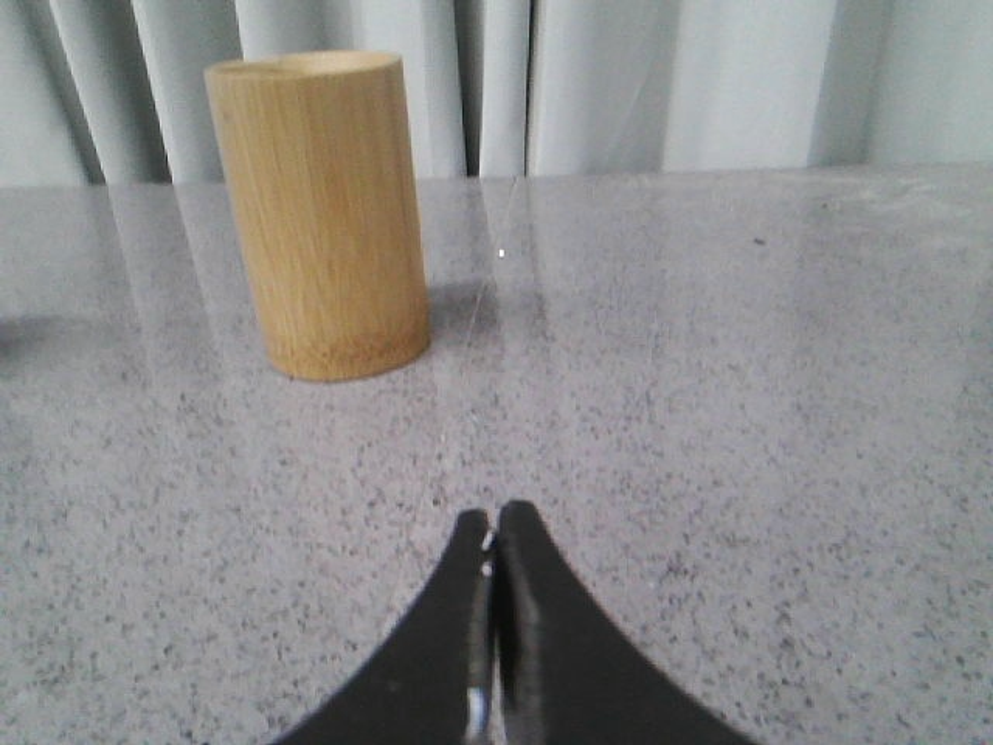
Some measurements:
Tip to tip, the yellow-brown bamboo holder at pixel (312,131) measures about 0.149 meters.
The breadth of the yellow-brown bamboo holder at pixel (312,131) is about 0.075 meters.
